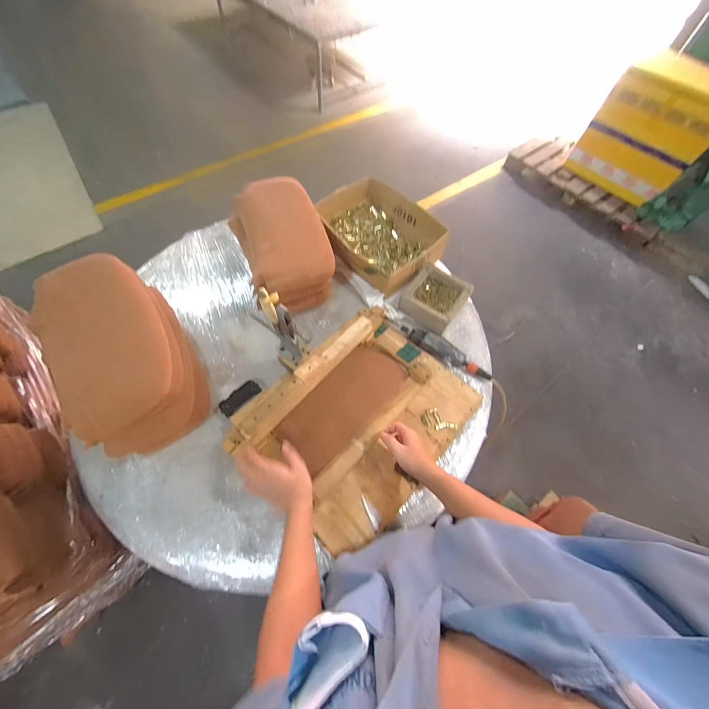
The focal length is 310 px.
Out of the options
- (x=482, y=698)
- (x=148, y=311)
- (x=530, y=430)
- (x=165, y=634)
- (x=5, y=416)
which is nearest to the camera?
(x=482, y=698)

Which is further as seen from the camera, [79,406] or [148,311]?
[148,311]

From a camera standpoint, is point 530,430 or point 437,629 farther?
point 530,430

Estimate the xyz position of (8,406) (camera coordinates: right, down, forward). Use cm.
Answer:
(-96.2, 14.5, 87.1)

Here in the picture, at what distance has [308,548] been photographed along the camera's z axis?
524mm

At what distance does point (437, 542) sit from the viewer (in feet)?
1.22

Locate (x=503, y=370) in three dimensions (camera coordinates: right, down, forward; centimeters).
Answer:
(84.3, 9.2, 177.3)

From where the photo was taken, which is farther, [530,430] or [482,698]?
[530,430]

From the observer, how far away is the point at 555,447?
5.313 ft

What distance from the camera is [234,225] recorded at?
0.97 metres

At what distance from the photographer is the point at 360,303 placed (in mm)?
984

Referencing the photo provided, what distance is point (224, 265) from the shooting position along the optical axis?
1.04 m

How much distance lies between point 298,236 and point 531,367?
1.53 metres

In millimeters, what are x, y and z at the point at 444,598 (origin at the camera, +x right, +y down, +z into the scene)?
(72, 194, 249)

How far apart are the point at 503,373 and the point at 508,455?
0.53m

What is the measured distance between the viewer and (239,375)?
873 mm

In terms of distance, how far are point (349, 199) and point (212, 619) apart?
1790 mm

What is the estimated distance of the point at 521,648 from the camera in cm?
18.5

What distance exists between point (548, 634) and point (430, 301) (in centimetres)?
86.0

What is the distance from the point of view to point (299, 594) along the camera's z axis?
44.6 cm

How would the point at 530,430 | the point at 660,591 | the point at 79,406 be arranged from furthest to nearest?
the point at 530,430 → the point at 79,406 → the point at 660,591

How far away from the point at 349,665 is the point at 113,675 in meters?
1.75

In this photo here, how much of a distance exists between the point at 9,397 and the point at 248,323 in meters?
0.69
